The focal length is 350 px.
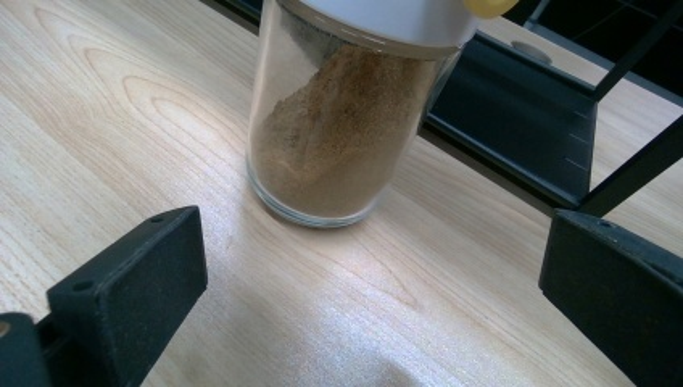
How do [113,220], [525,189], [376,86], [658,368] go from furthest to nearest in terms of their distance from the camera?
[525,189] > [113,220] > [376,86] > [658,368]

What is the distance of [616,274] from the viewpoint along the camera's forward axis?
0.161 feet

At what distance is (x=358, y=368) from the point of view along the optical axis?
0.08 m

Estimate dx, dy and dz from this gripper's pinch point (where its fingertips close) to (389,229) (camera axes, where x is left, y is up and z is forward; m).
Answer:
(-0.007, -0.005, 0.003)

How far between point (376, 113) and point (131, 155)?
0.259 feet

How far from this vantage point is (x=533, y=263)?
4.86 inches

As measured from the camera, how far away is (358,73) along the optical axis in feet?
0.22

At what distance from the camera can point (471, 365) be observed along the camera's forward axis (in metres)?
0.09

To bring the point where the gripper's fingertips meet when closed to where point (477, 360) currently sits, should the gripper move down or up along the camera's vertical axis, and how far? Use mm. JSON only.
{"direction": "down", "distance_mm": 38}

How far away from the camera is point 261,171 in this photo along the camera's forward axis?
0.325 feet

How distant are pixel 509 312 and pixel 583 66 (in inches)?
12.63

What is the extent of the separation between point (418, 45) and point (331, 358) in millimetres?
70

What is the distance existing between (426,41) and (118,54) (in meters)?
0.13

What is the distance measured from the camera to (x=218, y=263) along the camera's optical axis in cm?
9.1

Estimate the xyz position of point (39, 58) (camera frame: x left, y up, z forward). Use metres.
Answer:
(0.109, 0.048, 0.125)

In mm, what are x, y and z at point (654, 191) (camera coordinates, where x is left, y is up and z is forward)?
(-167, 1, 185)

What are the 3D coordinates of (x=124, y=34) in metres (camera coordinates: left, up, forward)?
(0.094, 0.069, 0.151)

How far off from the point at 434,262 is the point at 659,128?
0.26 meters

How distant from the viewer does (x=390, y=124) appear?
0.258ft

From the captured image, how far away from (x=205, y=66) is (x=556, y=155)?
0.540 feet

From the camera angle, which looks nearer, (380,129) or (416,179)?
(380,129)

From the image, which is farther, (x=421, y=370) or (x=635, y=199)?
(x=635, y=199)

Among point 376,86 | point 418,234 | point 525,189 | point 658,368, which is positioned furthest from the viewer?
point 525,189

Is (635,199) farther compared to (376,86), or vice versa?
(635,199)

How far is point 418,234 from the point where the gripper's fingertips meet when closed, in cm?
1.9

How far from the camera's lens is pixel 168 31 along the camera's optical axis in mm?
162

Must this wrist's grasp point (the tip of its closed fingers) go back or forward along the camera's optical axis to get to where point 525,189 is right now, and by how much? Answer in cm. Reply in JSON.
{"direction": "forward", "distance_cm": 4.0}
